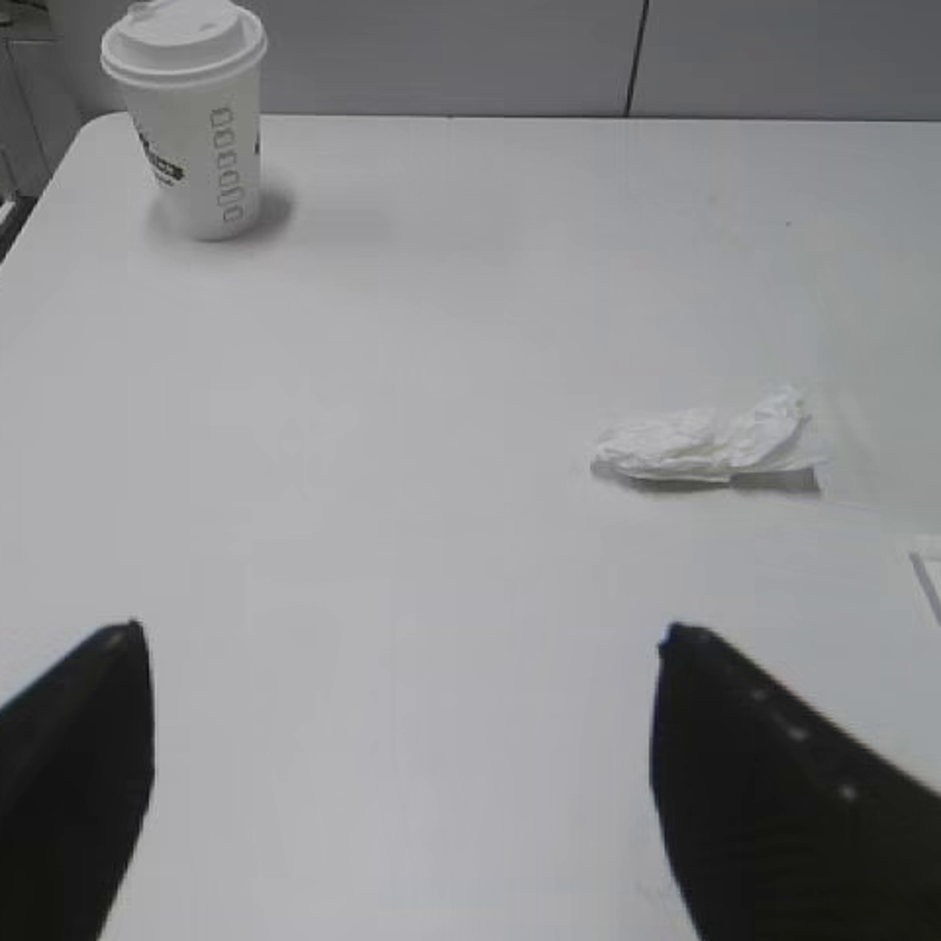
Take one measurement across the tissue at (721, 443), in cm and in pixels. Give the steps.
Physical span ≈ 9.1 cm
Edges: (602, 470), (803, 426)
Apparent span = √((803 − 602)² + (470 − 426)²) = 206 px
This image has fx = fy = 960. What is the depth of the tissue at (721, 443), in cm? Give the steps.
Distance = focal length × physical span / apparent span = 960 × 9.1 / 206 = 42.4 cm
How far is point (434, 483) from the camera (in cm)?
45.6
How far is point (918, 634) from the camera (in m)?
0.40
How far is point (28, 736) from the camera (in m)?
0.09
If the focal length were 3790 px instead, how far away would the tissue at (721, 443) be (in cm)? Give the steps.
Distance = focal length × physical span / apparent span = 3790 × 9.1 / 206 = 167.4 cm
